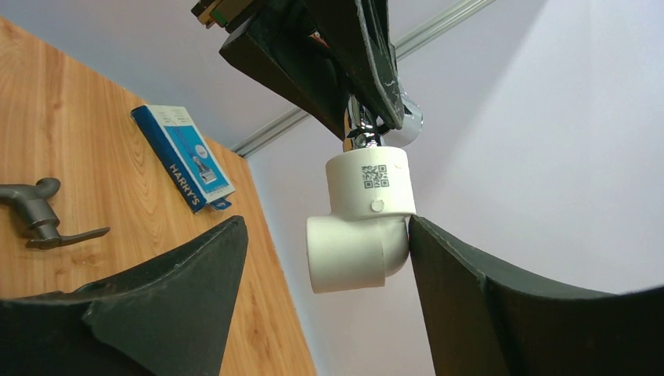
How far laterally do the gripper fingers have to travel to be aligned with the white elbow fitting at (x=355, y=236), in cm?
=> Measured left/right from the fingertips, the white elbow fitting at (x=355, y=236) sits 1.7 centimeters right.
